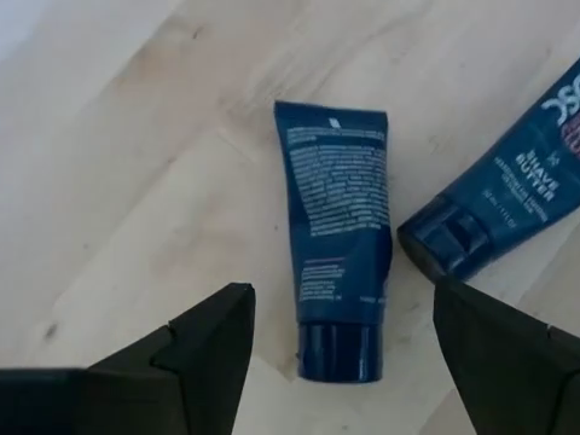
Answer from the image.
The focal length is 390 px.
depth of the spot at (114, 358)
Answer:
63 mm.
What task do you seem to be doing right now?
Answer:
I seem to be reaching down to pick up a small tube from the surface.
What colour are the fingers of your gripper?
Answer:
The gripper's fingers are black.
Depth ordering question: the spot at (249, 63) in front of the dark blue tube at (336, 236) relative to the camera? (Y/N)
Answer:
N.
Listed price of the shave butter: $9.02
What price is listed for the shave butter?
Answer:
The listed price of the shave butter is $9.02.
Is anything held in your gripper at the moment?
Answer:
No, my gripper is open and doesn't appear to be holding anything.
